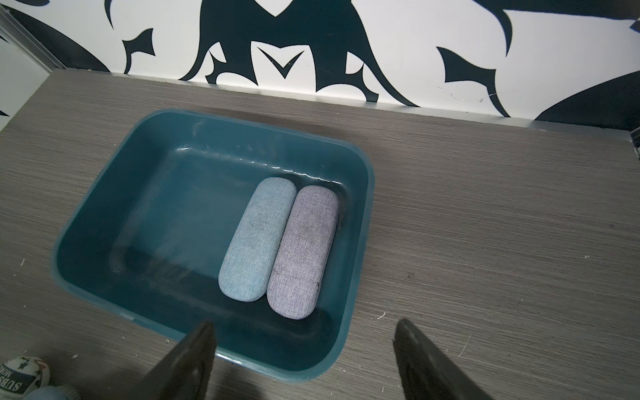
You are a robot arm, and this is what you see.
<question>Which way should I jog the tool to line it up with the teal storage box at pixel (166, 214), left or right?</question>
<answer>left</answer>
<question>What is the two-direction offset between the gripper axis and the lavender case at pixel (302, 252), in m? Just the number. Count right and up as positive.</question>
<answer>-0.008, -0.078</answer>
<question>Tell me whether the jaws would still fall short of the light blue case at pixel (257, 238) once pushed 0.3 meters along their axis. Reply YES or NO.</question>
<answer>NO.</answer>
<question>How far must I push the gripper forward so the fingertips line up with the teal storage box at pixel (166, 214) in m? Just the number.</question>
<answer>0.231</answer>
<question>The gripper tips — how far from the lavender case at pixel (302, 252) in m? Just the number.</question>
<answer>0.166</answer>
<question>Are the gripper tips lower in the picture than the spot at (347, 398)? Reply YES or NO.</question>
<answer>NO.</answer>
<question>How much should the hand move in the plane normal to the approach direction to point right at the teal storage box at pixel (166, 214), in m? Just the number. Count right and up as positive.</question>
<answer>-0.217, -0.080</answer>
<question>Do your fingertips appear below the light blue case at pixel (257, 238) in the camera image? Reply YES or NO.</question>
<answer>YES.</answer>
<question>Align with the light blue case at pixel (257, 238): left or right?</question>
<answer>left</answer>
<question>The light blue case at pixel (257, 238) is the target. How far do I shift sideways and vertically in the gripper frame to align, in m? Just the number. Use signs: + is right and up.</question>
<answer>-0.063, -0.071</answer>
